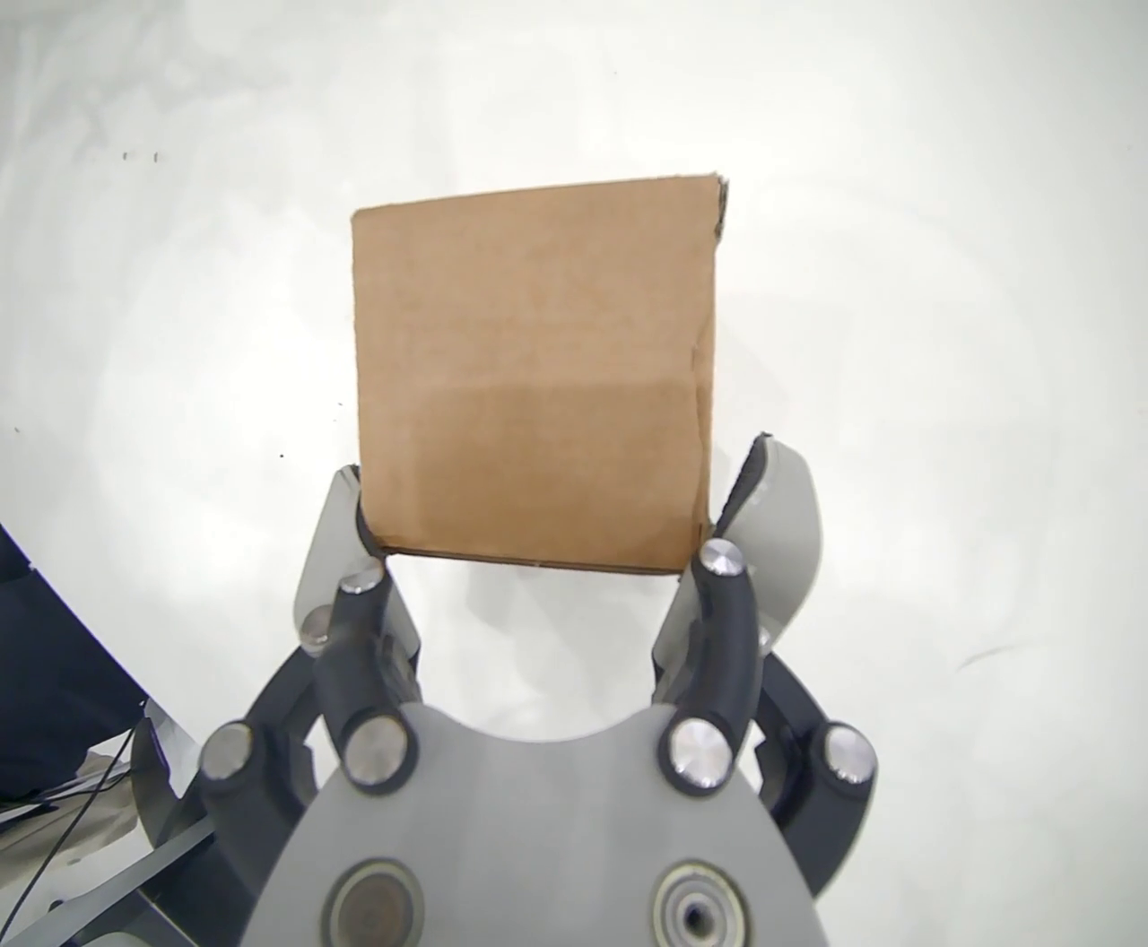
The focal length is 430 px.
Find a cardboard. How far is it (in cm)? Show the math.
Location: (535, 336)
Edge pixels: (539, 189), (539, 563)
Size in the image = 563 - 189 = 374 px
True size ≈ 7.9 cm
Depth = focal length · true size / size in the image = 430 · 7.9 / 374 = 9.1 cm
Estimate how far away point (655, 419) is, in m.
0.087
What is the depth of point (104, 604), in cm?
22.7
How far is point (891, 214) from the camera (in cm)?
14.6
